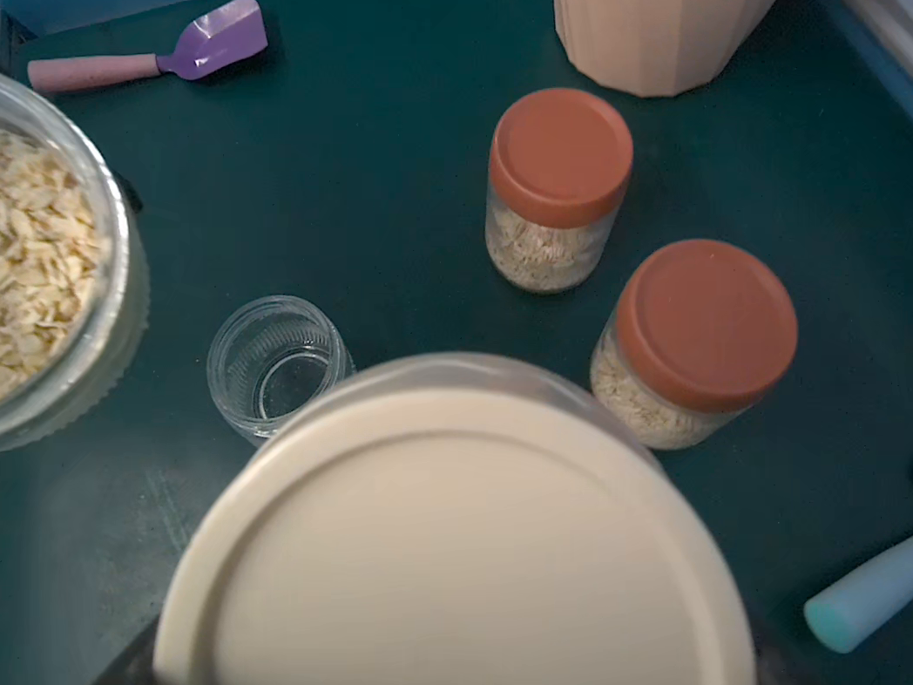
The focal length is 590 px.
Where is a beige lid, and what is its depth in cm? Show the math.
Location: (456, 664)
Edge pixels: (165, 604), (740, 604)
Apparent span = 740 − 165 = 575 px
Actual span ≈ 7.6 cm
Depth = focal length × actual span / apparent span = 590 × 7.6 / 575 = 7.8 cm
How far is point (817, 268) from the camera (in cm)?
42.4
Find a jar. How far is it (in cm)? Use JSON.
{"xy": [694, 351], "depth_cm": 28.4}
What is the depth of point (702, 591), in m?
0.07
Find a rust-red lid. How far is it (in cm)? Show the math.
Location: (561, 155)
Edge pixels: (493, 141), (629, 175)
Apparent span = √((629 − 493)² + (175 − 141)²) = 140 px
Actual span ≈ 7.9 cm
Depth = focal length × actual span / apparent span = 590 × 7.9 / 140 = 33.3 cm
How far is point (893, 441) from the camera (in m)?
0.37
